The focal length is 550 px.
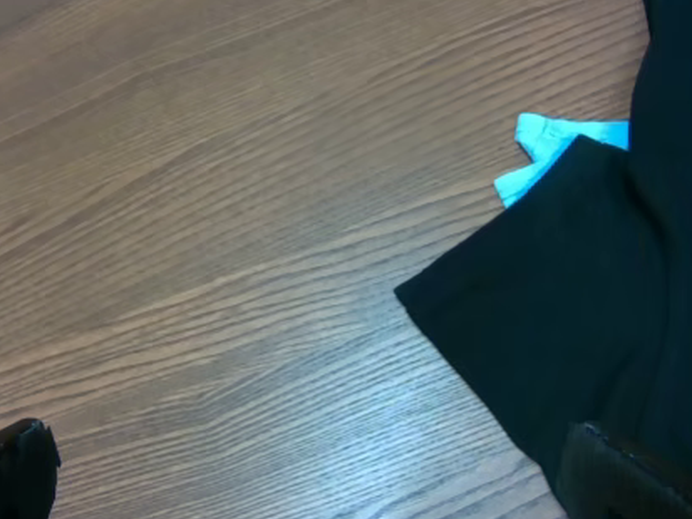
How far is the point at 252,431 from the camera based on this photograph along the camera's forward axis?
0.326m

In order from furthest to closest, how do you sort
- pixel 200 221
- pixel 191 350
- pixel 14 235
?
pixel 14 235, pixel 200 221, pixel 191 350

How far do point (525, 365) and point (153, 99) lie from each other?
359 millimetres

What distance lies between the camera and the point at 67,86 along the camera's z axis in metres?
0.483

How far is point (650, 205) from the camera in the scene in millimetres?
307

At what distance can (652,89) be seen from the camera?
343mm

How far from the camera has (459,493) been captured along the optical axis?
0.963ft

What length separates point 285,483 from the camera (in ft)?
1.020

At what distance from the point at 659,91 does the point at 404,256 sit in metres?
0.183

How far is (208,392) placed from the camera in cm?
34.0

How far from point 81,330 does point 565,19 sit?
0.417 m

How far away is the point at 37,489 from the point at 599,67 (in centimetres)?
40.7

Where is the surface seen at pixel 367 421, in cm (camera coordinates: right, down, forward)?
(1.2, 9.3, 31.7)

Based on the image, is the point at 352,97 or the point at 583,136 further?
the point at 352,97

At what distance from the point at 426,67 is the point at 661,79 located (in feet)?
0.501

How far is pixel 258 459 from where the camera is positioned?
0.319 meters

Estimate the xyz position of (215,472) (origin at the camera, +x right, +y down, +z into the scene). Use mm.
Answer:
(-78, 127, 320)

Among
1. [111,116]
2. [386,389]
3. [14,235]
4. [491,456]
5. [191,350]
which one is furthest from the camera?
[111,116]

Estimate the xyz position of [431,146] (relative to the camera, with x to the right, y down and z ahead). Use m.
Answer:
(0.059, -0.079, 0.382)

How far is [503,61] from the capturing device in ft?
1.309

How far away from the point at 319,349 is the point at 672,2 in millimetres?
325

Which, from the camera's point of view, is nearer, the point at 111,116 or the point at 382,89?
the point at 382,89

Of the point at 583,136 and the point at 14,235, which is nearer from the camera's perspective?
the point at 583,136
